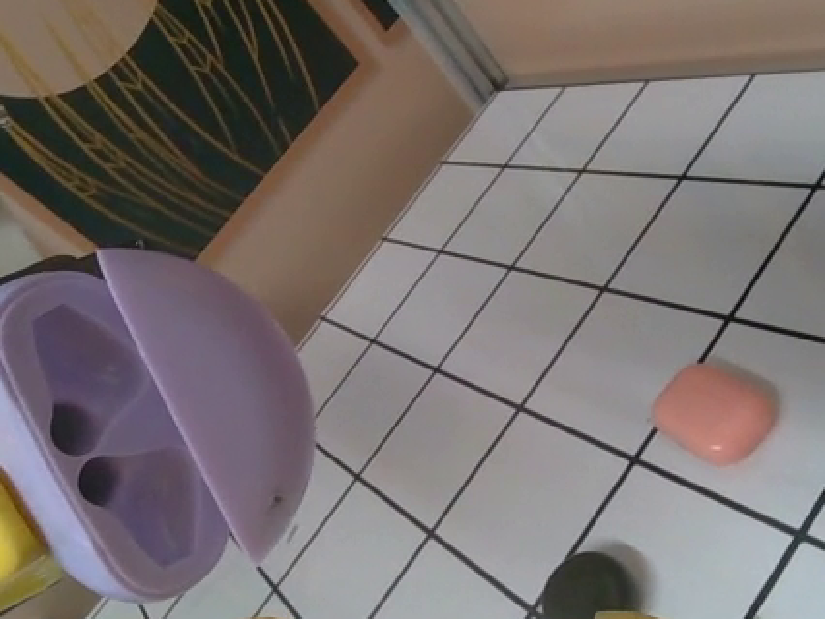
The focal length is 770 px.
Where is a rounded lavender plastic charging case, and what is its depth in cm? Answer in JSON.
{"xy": [136, 399], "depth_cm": 10.4}
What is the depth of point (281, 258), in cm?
78.3
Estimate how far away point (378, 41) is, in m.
0.78
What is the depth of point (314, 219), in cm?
79.2
